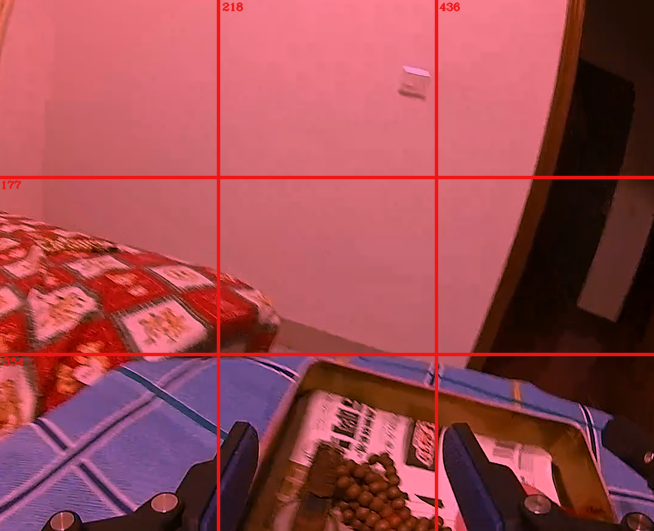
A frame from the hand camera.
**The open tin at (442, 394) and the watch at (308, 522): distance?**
About 116 mm.

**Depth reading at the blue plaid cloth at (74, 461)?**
About 150 mm.

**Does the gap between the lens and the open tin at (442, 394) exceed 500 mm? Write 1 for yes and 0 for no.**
0

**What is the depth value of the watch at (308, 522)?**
About 148 mm.

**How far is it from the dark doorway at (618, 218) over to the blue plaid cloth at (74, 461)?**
About 3233 mm.

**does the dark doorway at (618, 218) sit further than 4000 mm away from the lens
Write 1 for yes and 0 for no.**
0

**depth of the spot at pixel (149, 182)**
About 1474 mm.

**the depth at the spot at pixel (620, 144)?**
About 2097 mm.

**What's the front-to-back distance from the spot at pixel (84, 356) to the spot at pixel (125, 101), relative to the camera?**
About 1137 mm.

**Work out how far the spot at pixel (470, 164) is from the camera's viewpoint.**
About 1116 mm.

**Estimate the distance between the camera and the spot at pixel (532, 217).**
About 1089 mm.

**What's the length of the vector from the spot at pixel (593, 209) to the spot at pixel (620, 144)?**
About 607 mm.

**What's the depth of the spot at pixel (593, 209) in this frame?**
About 2305 mm.

